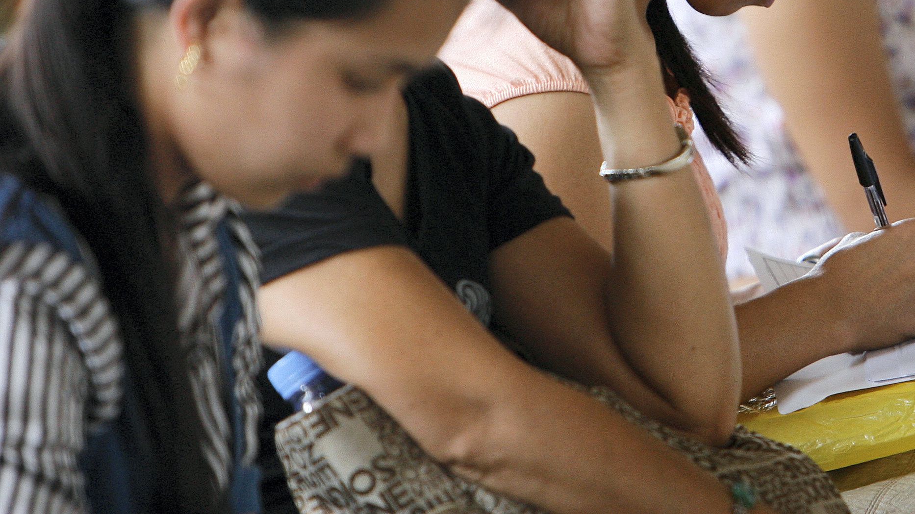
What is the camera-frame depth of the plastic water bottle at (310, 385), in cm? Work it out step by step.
Edges: (281, 357), (322, 398)
Physical span across the line of sight ≈ 3.3 cm
Span in the image = √((322 - 281)² + (398 - 357)²) = 58 px
Focal length ≈ 7950 px
Distance = focal length × physical span / span in the image = 7950 × 3.3 / 58 = 452.3 cm
